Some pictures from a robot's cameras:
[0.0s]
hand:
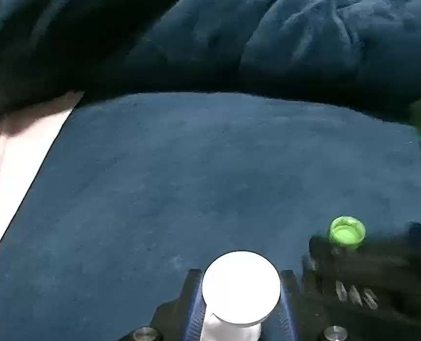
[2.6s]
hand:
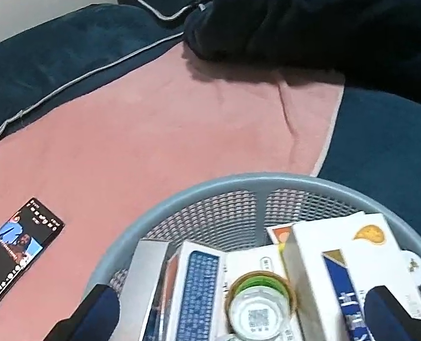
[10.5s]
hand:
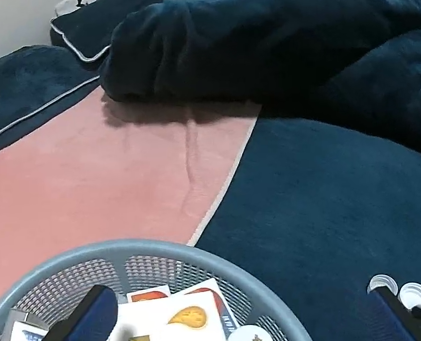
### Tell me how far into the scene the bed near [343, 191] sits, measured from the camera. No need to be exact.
39 cm.

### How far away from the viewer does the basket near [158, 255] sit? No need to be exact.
23 cm.

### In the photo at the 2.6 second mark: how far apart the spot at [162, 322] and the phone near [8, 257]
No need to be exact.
25 cm.

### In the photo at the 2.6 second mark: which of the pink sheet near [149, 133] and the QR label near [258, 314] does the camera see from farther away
The pink sheet.

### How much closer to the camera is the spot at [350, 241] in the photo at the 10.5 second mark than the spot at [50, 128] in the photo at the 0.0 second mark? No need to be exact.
9 cm.

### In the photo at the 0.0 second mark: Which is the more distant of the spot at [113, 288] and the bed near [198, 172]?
The bed near [198, 172].

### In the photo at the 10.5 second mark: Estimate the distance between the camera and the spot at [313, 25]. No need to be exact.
42 cm.

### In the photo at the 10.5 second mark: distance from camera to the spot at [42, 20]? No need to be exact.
84 cm.

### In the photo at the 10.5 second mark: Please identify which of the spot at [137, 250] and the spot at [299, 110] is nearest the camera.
The spot at [137, 250].

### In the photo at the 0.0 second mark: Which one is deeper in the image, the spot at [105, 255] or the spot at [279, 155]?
The spot at [279, 155].

